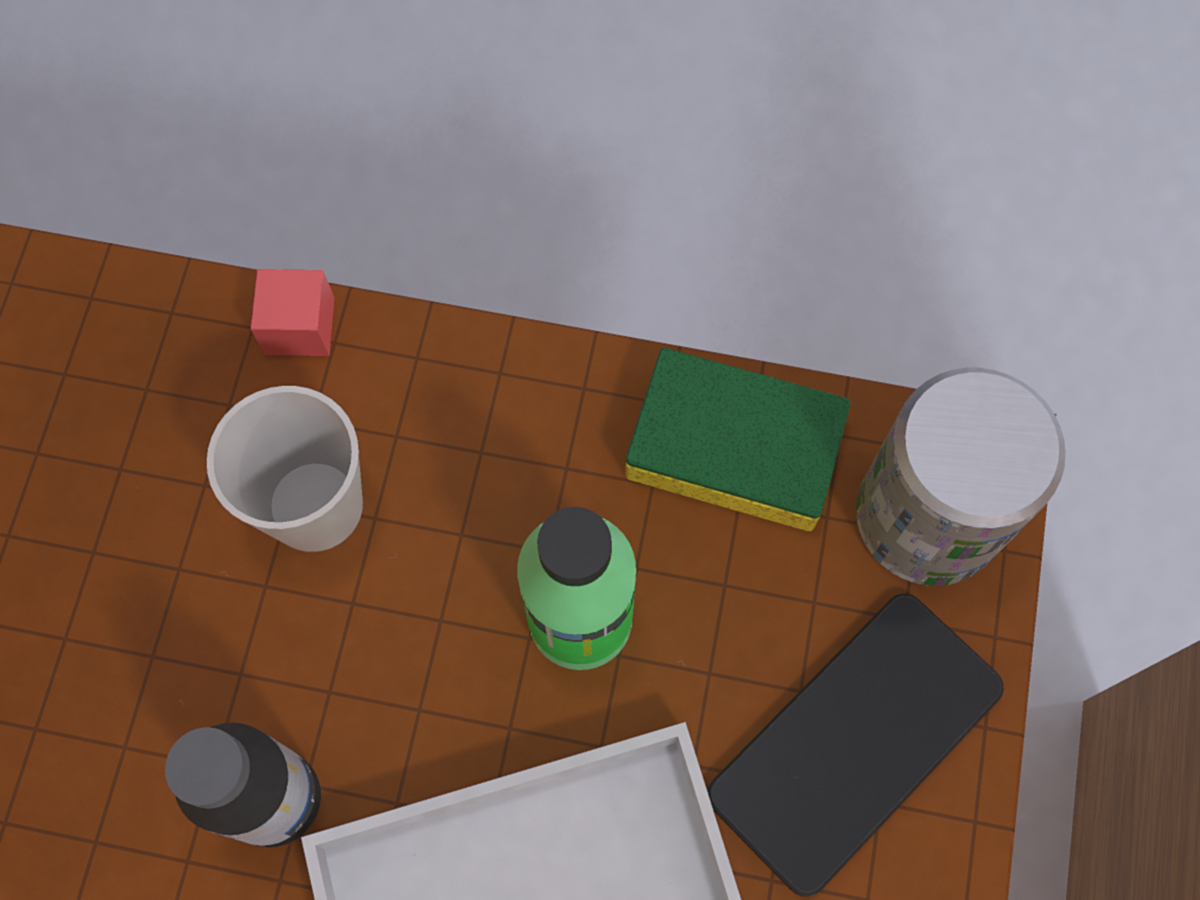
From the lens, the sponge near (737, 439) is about 70cm away.
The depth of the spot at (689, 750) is 66cm.
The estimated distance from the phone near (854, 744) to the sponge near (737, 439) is 16cm.
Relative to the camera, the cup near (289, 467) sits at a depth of 72cm.
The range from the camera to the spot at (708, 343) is 150cm.
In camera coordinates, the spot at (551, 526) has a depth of 57cm.
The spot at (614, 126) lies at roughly 159cm from the camera.
